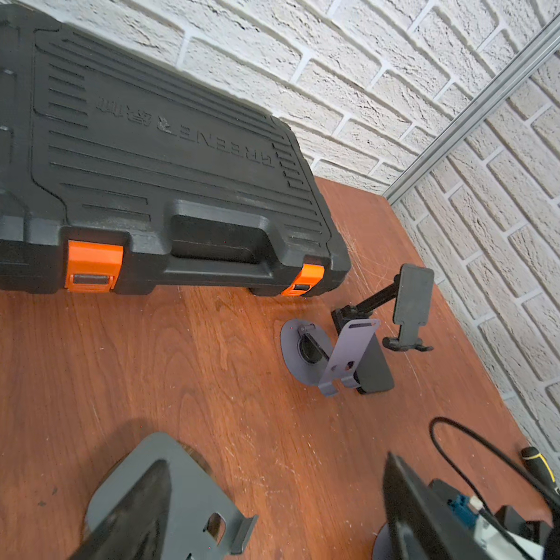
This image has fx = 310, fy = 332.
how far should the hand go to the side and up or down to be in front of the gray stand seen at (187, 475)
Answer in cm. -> left: 6.8 cm, down: 12.9 cm
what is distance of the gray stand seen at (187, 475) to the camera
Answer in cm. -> 23.0 cm
